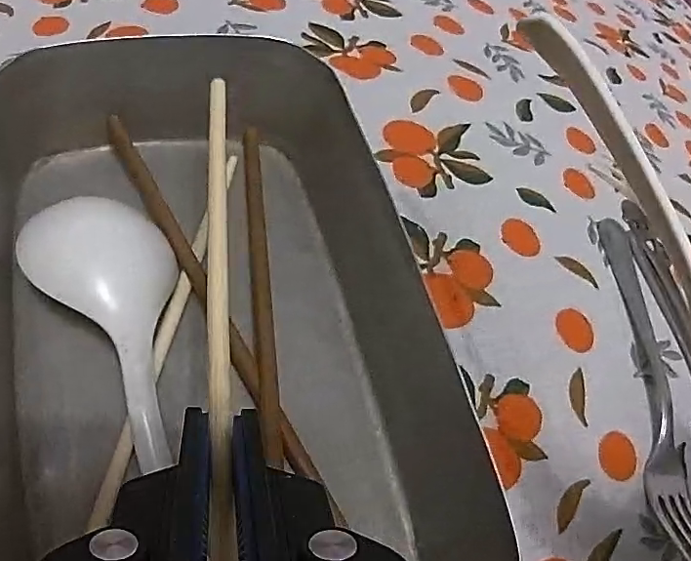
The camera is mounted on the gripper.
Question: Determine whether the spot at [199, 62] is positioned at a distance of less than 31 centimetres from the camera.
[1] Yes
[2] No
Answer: 1

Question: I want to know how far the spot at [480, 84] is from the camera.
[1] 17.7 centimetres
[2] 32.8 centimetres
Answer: 2

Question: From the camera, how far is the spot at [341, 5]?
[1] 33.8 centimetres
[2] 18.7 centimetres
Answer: 1

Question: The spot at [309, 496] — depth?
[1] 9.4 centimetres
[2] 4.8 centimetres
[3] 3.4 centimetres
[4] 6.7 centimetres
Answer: 1

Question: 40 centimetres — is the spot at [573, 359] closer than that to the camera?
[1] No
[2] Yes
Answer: 2

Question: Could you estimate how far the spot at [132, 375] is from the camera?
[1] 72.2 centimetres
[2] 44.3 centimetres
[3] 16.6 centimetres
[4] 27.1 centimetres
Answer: 3

